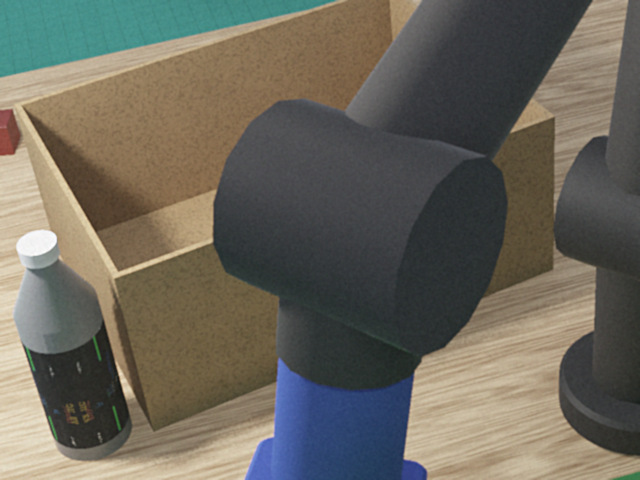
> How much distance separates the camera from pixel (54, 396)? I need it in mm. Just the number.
1047
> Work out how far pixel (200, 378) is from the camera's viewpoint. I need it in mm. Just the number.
1100
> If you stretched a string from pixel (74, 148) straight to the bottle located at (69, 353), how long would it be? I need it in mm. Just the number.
315
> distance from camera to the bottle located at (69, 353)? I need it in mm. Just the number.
1018
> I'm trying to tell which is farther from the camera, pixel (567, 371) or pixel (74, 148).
pixel (74, 148)
